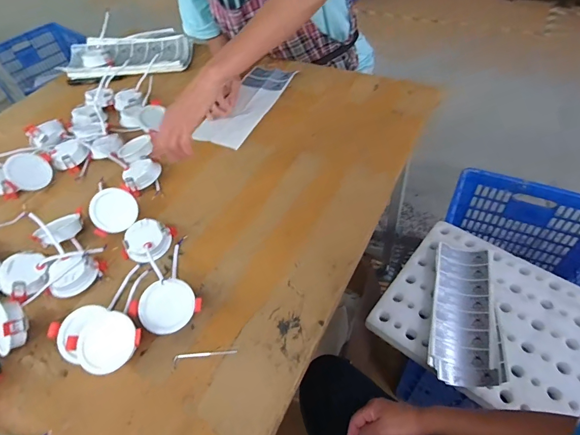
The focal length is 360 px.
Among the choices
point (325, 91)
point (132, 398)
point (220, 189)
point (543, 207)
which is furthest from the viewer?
point (543, 207)

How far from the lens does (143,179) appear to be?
68.2 cm

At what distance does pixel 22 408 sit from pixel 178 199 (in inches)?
14.16

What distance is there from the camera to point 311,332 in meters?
0.489

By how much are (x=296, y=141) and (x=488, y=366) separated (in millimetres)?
595

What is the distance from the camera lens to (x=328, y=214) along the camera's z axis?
1.975 feet

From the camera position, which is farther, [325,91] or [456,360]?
[325,91]

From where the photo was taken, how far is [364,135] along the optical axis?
28.07 inches

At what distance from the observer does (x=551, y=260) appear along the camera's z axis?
124.6 cm

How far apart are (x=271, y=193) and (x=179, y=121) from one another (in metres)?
0.189

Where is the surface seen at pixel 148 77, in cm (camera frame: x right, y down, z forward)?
(-33.1, -33.0, 87.7)

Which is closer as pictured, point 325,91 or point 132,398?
point 132,398

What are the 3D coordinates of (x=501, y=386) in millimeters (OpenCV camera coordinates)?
(414, 330, 689)

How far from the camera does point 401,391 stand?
3.356ft

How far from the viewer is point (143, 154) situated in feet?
2.368

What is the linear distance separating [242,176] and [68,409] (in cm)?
42.3

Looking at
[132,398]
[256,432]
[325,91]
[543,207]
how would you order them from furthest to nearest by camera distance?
[543,207] > [325,91] > [132,398] > [256,432]

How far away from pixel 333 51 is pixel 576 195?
2.715 ft

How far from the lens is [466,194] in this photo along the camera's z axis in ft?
3.979

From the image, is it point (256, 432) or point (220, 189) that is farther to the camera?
point (220, 189)

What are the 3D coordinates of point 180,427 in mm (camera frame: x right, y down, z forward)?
(-128, 248, 437)

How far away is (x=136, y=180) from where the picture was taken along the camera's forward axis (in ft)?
2.226

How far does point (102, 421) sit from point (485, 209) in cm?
120.6
